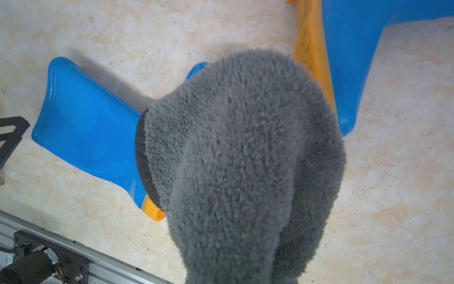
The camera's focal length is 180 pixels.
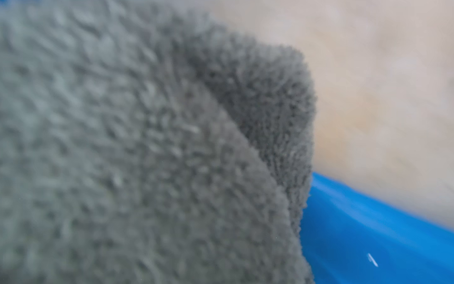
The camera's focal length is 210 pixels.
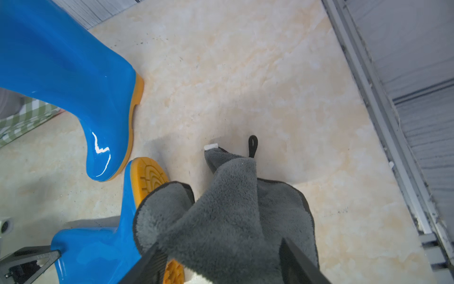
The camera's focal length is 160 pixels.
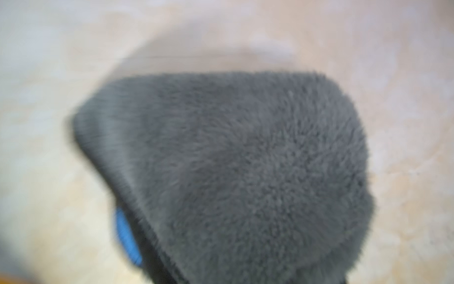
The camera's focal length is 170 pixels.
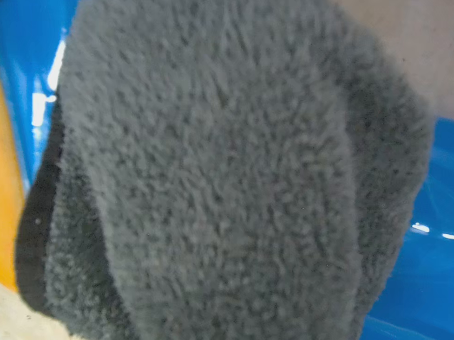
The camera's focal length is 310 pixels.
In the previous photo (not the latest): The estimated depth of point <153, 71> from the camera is 11cm.
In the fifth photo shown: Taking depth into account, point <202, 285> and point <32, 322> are 24cm apart.
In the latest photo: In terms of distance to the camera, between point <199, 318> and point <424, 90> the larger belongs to point <424, 90>.
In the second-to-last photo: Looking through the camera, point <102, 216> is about 13cm away.
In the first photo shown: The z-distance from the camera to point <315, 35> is 17cm.
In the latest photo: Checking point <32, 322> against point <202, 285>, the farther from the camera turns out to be point <32, 322>.
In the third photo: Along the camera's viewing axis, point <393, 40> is 25cm out.
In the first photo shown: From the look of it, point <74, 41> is 33cm from the camera.
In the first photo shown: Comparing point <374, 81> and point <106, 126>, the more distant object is point <106, 126>.
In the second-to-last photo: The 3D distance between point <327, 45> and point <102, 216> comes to 19cm.
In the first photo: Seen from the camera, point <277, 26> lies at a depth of 25cm.
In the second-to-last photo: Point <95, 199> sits 13cm from the camera.
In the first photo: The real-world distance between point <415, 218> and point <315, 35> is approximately 27cm.
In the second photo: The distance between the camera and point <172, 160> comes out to 7cm.
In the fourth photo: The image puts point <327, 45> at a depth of 9cm.
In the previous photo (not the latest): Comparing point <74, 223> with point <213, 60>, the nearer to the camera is point <213, 60>.
